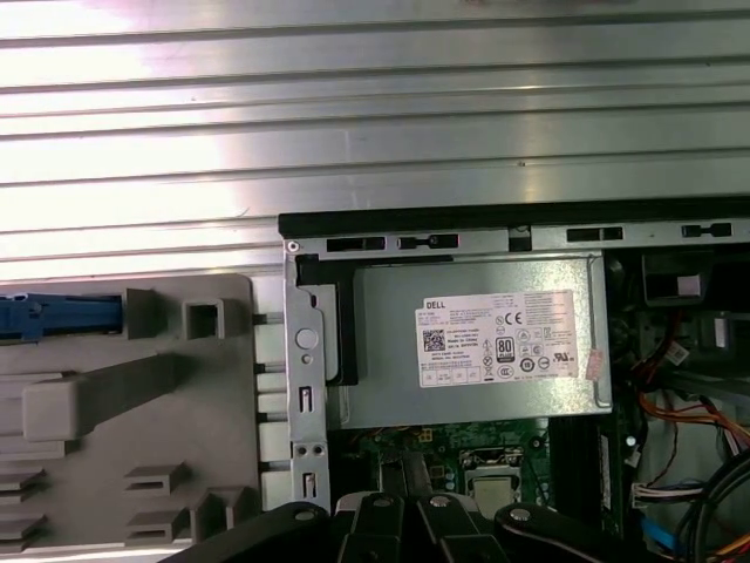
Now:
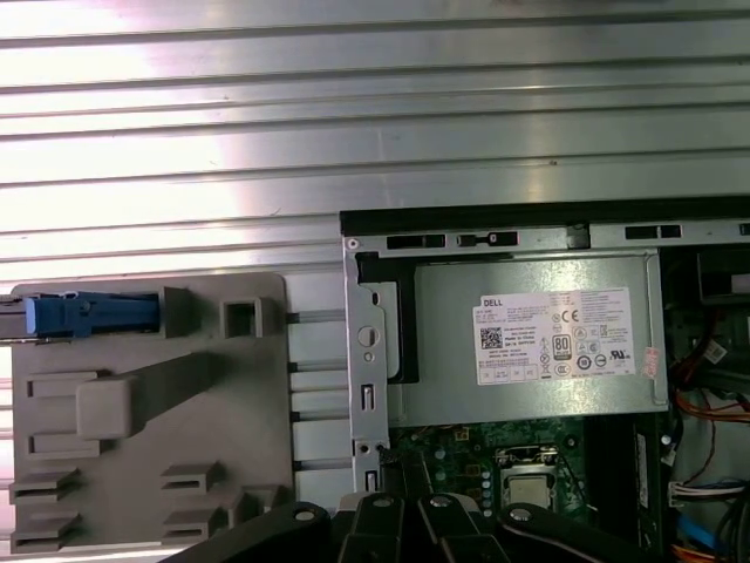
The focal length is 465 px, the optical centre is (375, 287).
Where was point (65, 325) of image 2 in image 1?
[10, 327]
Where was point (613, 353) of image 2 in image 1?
[556, 356]
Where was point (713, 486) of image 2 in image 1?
[674, 487]
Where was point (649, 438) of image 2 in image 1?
[612, 439]
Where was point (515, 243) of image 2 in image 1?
[455, 245]
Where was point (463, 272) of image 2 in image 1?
[405, 274]
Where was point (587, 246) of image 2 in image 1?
[529, 249]
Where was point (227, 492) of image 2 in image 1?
[192, 493]
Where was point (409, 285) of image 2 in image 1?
[348, 288]
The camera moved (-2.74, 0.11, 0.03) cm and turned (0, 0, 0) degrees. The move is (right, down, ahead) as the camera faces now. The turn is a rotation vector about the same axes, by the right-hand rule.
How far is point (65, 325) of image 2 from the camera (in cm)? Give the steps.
Match in image 1: (10, 327)
Lens distortion: small
Without the rotation = (10, 327) rotated by (0, 0, 0) degrees = (10, 327)
Parallax in x = 10 - 65 = -55 px
Pixels from centre = 10 - 375 = -365 px
Depth = (focal length * move right - pixels from centre * move ahead) / parallax = (465 * (-2.74) - (-365) * 0.03) / (-55) = (-1274.1 - (-10.95)) / (-55) = -1263.15 / (-55) = 23.0 cm
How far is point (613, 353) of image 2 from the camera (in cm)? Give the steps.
Match in image 1: (556, 356)
Lens distortion: small
Without the rotation = (556, 356) rotated by (0, 0, 0) degrees = (556, 356)
Parallax in x = 556 - 613 = -57 px
Pixels from centre = 556 - 375 = 181 px
Depth = (focal length * move right - pixels from centre * move ahead) / parallax = (465 * (-2.74) - 181 * 0.03) / (-57) = (-1274.1 - 5.43) / (-57) = -1279.53 / (-57) = 22.4 cm
